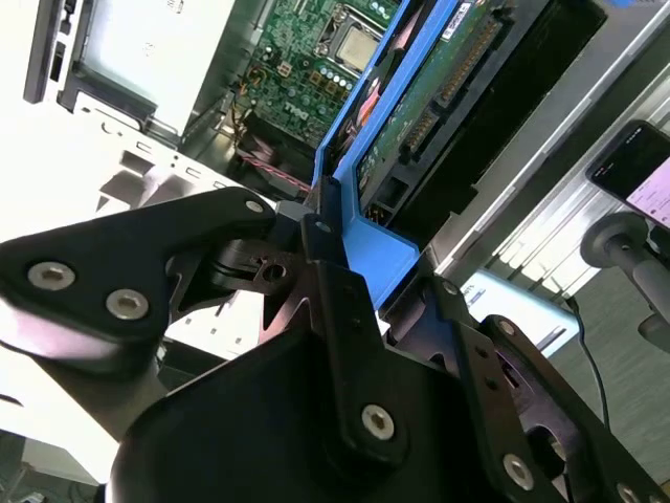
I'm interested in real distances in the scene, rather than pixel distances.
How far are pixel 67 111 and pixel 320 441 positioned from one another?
0.312m

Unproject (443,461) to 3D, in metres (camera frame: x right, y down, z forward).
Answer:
(0.019, 0.037, 0.072)

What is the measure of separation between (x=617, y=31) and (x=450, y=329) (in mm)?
309

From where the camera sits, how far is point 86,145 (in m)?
0.474

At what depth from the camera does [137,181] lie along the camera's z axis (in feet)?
1.602

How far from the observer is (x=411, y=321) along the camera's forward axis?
0.128 meters

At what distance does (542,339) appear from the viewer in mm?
585

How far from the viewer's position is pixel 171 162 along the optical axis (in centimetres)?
30.1

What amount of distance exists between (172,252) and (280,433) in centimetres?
4.2

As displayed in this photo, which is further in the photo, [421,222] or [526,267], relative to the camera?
[526,267]

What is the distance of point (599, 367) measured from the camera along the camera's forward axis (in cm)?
184.2

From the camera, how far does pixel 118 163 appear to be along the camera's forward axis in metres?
0.435

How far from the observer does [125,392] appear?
6.7 cm

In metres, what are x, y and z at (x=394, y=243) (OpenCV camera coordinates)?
(0.018, -0.002, 0.127)

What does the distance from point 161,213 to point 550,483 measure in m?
0.092

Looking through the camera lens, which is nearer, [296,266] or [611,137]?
[296,266]

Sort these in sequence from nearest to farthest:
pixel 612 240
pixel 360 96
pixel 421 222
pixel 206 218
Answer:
pixel 206 218
pixel 421 222
pixel 360 96
pixel 612 240

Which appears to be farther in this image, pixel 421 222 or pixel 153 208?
pixel 421 222

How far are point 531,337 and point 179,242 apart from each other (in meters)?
0.598

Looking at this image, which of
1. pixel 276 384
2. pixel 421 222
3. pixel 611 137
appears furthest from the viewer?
pixel 611 137

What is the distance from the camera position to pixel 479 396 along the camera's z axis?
0.269ft

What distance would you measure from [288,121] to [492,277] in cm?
31.2

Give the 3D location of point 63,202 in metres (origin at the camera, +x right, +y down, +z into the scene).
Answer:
(-0.340, -0.058, 0.514)
